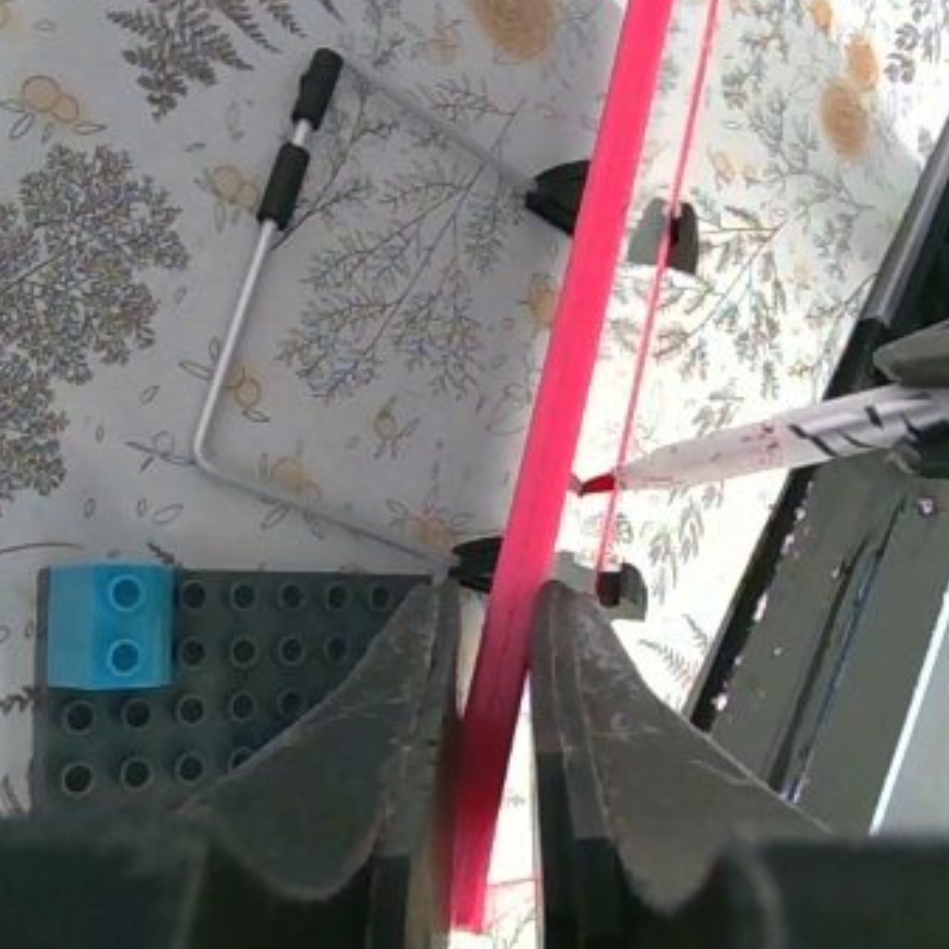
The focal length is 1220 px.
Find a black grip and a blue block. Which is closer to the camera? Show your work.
Black grip: at (316, 85), depth ~ 39.9 cm
Blue block: at (102, 606), depth ~ 31.4 cm
Compare the depths: 31.4 < 39.9
Closer: blue block
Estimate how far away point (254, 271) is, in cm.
38.1
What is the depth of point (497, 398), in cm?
44.4
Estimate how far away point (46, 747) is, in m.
0.320
